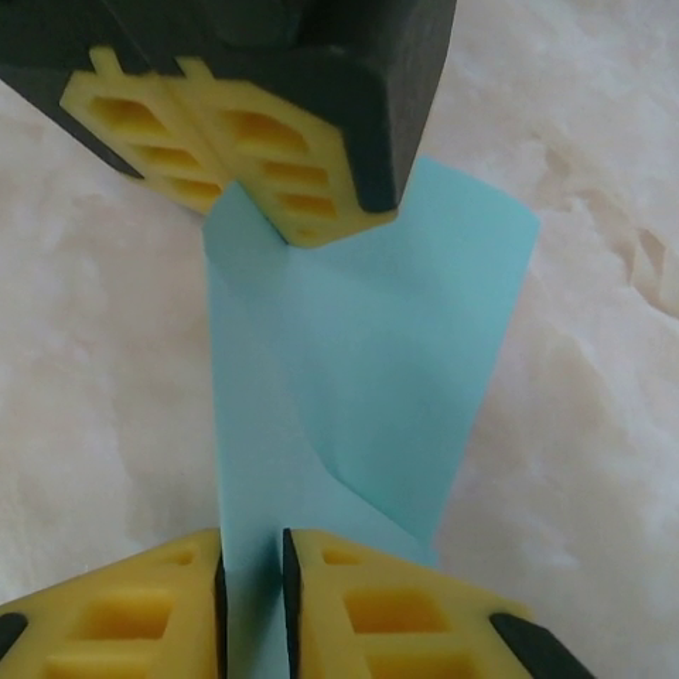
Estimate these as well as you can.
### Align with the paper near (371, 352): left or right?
right

